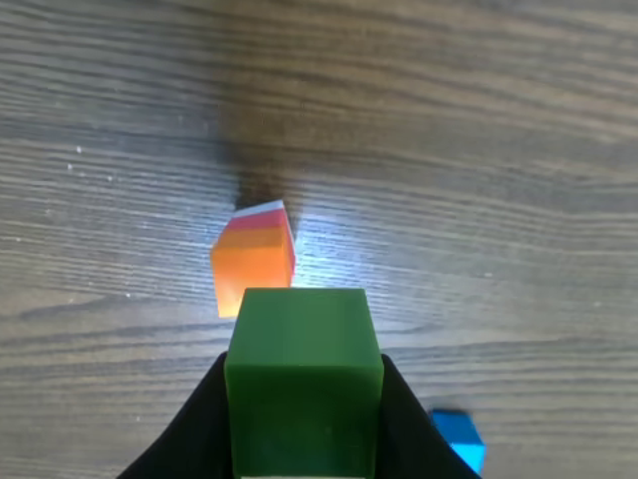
(1) How far does the camera sit from the spot at pixel 176,88? Answer in millimeters. Digits only.
Solution: 208
(2) How far does the camera sit from the spot at pixel 540,224? Answer in millimeters. Digits only.
Solution: 233
(3) How far does the camera sit from the spot at pixel 637,426? Answer in millimeters. Digits only.
Solution: 273
(4) How far does the camera sit from the spot at pixel 64,149? Answer in millimeters. Digits only.
Solution: 213
(5) How far does the camera sit from the spot at pixel 620,127? Answer in millimeters. Digits only.
Solution: 224
(6) How far does the camera sit from the spot at pixel 331,386? Answer in millimeters. Digits only.
Solution: 74
(7) How far from the camera would you say the spot at pixel 525,359 is? Answer in millimeters. Digits only.
Solution: 256
